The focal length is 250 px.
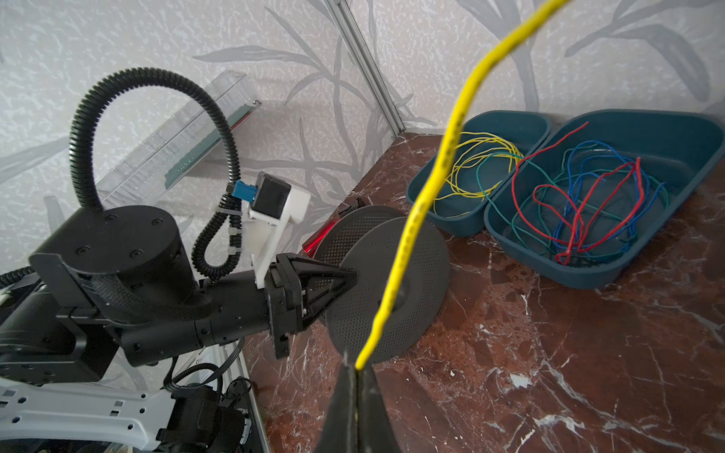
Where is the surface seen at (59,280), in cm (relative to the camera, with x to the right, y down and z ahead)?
(-17.7, 2.9, 15.3)

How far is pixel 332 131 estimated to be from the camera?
0.731 m

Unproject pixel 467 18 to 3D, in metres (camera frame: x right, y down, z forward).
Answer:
(0.206, -0.353, 0.459)

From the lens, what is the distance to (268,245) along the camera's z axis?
0.228 m

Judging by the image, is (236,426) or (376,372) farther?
(236,426)

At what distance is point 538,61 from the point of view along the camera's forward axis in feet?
1.414

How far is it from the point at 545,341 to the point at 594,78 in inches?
14.97

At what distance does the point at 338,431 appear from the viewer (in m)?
0.063

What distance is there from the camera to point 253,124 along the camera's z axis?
24.50 inches

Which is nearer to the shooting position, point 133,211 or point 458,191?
point 133,211

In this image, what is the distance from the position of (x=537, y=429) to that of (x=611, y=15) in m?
0.488

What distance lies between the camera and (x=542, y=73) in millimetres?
439

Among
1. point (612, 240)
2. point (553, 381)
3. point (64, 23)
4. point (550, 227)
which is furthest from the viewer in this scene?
point (64, 23)

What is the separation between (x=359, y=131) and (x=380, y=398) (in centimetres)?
77.3

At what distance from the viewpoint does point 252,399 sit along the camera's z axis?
507mm

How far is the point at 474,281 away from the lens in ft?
1.313

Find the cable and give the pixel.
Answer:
(416, 212)

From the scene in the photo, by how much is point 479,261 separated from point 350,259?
245mm
